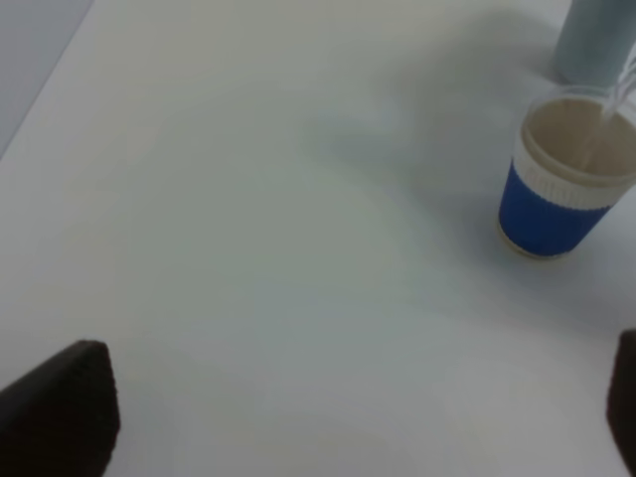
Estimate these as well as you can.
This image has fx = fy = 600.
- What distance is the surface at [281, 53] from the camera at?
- 47.1 cm
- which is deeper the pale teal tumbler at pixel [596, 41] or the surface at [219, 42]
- The surface at [219, 42]
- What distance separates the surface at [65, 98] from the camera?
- 43.0 cm
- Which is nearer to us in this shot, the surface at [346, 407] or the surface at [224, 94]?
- The surface at [346, 407]
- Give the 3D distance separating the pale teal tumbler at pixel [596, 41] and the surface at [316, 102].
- 19.2 cm
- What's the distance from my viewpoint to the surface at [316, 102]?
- 43.7 cm
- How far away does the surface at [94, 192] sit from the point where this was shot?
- 37.8 cm
